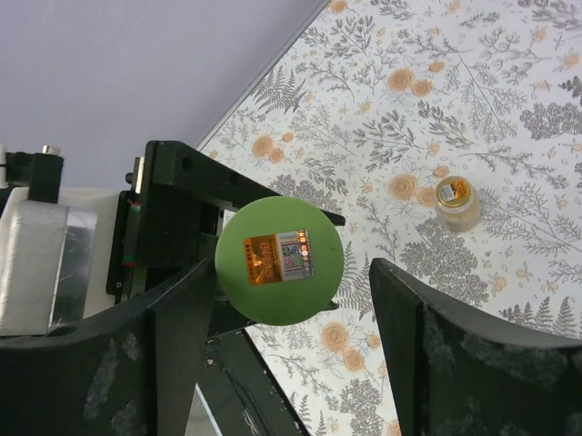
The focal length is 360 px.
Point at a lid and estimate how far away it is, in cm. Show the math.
Location: (453, 190)
Opposite edges: (453, 176), (453, 207)
Span in the image = 207 - 176 = 31 px
Real span ≈ 3.5 cm
Distance from the camera = focal length × real span / span in the image = 360 × 3.5 / 31 = 40.6 cm
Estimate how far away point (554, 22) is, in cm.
47.5
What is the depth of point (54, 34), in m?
0.54
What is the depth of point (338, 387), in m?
0.49
